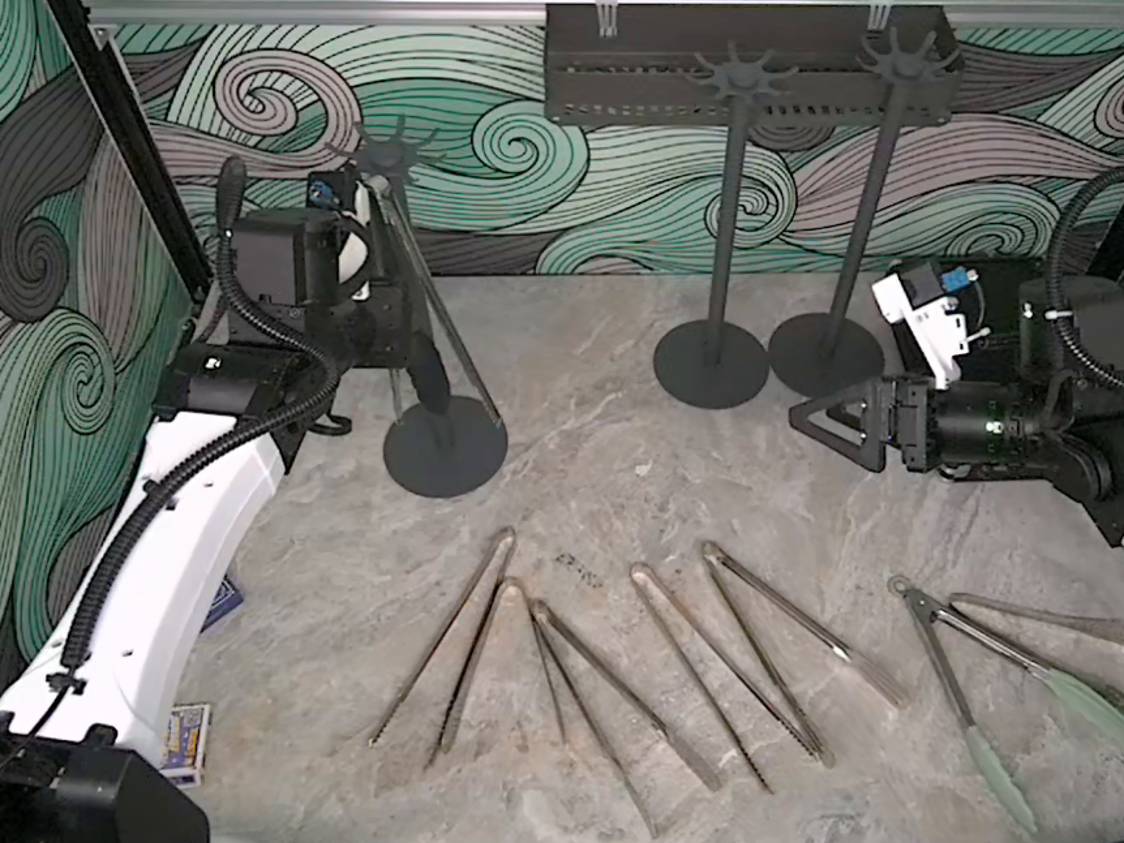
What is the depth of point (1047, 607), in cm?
94.5
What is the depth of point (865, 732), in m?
0.868
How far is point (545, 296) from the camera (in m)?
1.230
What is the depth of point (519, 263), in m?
1.257
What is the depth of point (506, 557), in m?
0.975
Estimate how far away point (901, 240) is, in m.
1.239
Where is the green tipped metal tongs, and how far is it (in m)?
(1088, 708), 0.864 m
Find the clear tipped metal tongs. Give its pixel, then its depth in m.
(1029, 615), 0.939 m
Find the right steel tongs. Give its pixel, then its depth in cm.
(648, 609), 94.2 cm
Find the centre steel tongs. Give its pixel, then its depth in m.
(583, 683), 0.896 m
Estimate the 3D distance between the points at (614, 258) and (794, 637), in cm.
55.2
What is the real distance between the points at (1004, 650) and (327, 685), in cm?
64.2
